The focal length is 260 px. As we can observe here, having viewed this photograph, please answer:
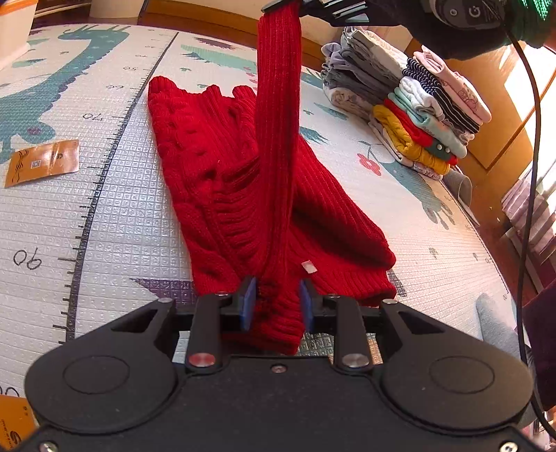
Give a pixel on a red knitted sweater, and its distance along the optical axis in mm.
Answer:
(222,173), 231 mm

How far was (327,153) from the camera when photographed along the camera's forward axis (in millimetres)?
407

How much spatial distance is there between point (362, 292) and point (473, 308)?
274mm

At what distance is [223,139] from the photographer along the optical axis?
0.285 meters

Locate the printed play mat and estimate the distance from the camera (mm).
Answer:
(115, 222), 174 mm

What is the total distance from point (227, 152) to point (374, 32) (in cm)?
157.5

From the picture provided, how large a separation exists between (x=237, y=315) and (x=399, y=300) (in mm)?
219

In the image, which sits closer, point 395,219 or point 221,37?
point 395,219

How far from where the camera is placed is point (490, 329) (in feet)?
0.873

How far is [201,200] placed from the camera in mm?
196

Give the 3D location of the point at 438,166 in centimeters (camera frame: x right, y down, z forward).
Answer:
(40.9, -14.9, 56.5)

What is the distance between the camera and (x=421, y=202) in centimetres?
45.7

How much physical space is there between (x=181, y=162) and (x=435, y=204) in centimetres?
51.5

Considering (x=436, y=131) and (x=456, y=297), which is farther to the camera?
(x=436, y=131)

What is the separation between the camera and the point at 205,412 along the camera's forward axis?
1.67 inches

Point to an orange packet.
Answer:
(41,163)

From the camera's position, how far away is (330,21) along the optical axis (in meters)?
0.206

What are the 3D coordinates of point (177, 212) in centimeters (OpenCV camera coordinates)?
(-7.9, -0.9, 19.0)

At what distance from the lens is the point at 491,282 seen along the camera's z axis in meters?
0.402

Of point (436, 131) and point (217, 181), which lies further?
point (436, 131)
